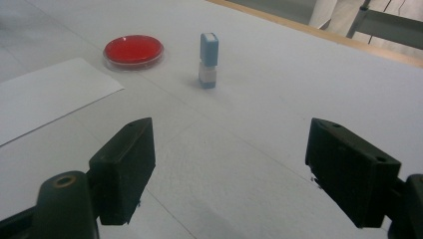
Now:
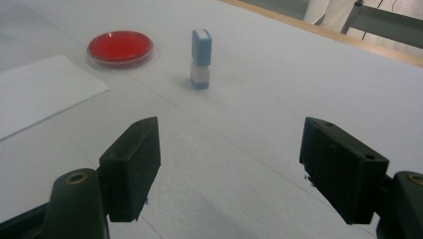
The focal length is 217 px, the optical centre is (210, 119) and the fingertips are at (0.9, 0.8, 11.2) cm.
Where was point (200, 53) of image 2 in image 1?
[207, 55]
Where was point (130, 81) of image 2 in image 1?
[142, 80]
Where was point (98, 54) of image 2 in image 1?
[113, 56]
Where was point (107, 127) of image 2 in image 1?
[122, 122]
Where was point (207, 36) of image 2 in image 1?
[214, 39]
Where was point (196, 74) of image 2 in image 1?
[203, 74]
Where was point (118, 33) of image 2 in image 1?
[131, 37]
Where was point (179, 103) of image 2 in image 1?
[187, 100]
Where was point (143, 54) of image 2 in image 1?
[154, 56]
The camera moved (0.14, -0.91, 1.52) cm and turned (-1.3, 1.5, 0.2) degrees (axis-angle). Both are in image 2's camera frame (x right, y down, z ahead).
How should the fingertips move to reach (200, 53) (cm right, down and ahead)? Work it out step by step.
In image 1: (207, 55)
Lens distortion: small
With the camera's turn undone = (207, 55) rotated by (1.3, -1.5, -0.2) degrees = (201, 50)
Shift in y = 50 - 53 = -3 px, too small to triangulate
Estimated depth ≈ 21.2 cm
Right of the camera = (x - centre x) * depth / focal length = (200 - 210) * 21.2 / 217 = -1.0 cm
Down from the camera = (y - centre y) * depth / focal length = (53 - 119) * 21.2 / 217 = -6.4 cm
From the fingertips = (right, down, depth) - fingertips = (-1.0, -6.4, 21.2) - (0.9, 0.8, 11.2) = (-1.9, -7.2, 10.0) cm
Between the fingers? no
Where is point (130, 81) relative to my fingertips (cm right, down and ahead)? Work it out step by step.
In image 1: (142, 80)
Lens distortion: small
With the camera's turn undone = (142, 80) rotated by (1.3, -1.5, -0.2) degrees = (135, 75)
Shift in y = 75 - 81 = -6 px, too small to triangulate
Estimated depth ≈ 24.7 cm
Right of the camera = (x - centre x) * depth / focal length = (130 - 210) * 24.7 / 217 = -9.1 cm
Down from the camera = (y - centre y) * depth / focal length = (81 - 119) * 24.7 / 217 = -4.3 cm
From the fingertips = (right, down, depth) - fingertips = (-9.1, -4.3, 24.7) - (0.9, 0.8, 11.2) = (-10.0, -5.1, 13.5) cm
Between the fingers? no
